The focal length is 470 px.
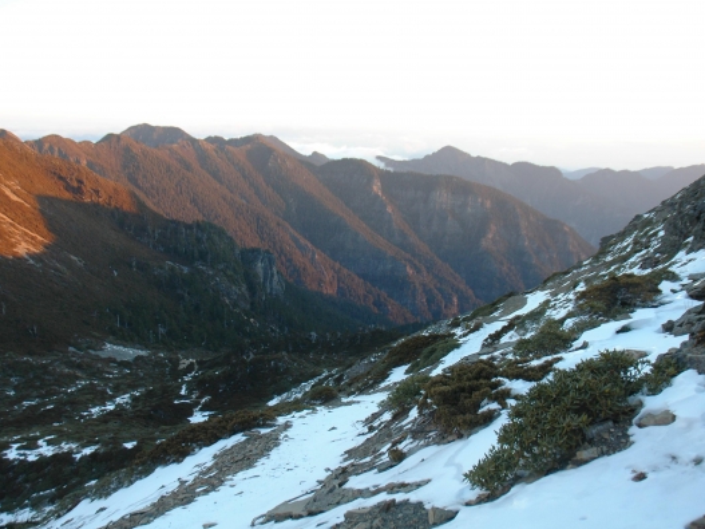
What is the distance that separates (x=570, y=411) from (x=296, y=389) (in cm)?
4266

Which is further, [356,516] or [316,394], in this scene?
[316,394]

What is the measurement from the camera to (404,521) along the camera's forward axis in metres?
7.43

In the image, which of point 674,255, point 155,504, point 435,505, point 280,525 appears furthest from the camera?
point 674,255

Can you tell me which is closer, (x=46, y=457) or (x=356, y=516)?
(x=356, y=516)

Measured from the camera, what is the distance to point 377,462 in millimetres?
11674

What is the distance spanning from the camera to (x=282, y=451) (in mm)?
17115

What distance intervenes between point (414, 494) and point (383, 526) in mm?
920

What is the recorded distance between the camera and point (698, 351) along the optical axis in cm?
819

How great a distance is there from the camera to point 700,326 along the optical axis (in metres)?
9.24

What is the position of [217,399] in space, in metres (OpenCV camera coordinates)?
(-15.15, 15.18, 52.27)

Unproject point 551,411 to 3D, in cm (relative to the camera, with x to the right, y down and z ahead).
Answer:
(328, 242, 762)

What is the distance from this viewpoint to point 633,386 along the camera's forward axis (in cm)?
786

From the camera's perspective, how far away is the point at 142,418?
4597 centimetres

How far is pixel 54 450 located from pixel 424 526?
34.7 metres

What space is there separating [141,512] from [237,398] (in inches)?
1447

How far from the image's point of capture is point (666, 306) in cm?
1496

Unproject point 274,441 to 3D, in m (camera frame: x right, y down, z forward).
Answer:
(-3.10, 7.07, 18.62)

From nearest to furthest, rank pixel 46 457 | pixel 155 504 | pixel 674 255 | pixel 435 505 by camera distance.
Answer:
pixel 435 505 → pixel 155 504 → pixel 674 255 → pixel 46 457

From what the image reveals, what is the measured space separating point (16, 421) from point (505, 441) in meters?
57.6

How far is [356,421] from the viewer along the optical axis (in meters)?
19.1

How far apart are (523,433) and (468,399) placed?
336 cm

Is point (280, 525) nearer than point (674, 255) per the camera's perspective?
Yes
